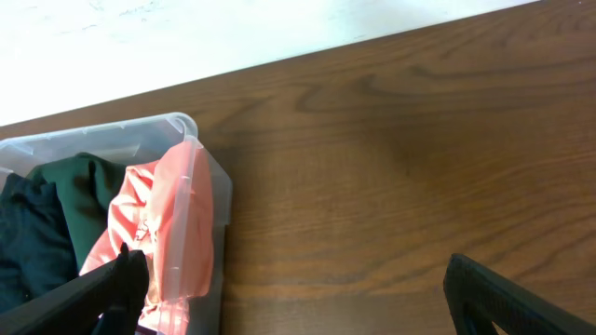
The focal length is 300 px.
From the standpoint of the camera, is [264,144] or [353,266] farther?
[264,144]

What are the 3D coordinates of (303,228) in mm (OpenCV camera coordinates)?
(10, 77, 374)

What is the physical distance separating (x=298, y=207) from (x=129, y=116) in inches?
13.58

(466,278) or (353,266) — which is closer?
(466,278)

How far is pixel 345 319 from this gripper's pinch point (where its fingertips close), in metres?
0.272

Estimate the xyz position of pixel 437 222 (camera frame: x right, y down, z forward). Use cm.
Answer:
(16.0, 6.4, 33.9)

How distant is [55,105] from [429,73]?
63.3 centimetres

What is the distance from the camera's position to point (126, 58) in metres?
0.459

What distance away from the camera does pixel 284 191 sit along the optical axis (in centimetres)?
39.8

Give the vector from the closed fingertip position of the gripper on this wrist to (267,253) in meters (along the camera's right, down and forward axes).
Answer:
(-0.034, 0.073, 0.278)

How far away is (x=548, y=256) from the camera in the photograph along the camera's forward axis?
0.303m

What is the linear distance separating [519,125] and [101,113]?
0.638 meters

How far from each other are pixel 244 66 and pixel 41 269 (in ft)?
1.217

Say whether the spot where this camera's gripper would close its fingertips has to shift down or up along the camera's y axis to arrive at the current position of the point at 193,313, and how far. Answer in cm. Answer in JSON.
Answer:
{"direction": "down", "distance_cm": 11.4}

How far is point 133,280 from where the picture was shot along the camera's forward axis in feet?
0.285

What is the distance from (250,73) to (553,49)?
0.413m

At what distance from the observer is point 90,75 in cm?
48.4

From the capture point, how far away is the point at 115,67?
47.3 centimetres

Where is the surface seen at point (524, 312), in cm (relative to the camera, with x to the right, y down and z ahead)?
(5.0, 3.2, 6.5)

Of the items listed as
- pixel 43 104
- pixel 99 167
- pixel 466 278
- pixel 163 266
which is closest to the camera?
pixel 466 278

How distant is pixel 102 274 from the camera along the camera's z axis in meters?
0.074

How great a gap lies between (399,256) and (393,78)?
0.784ft

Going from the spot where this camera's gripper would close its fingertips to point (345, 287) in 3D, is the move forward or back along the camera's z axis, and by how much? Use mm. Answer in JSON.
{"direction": "forward", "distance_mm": 244}

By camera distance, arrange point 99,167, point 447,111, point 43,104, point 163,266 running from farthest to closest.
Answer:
point 43,104
point 447,111
point 99,167
point 163,266

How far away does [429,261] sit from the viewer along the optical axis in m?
0.326

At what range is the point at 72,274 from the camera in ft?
0.972

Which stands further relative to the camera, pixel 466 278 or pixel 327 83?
pixel 327 83
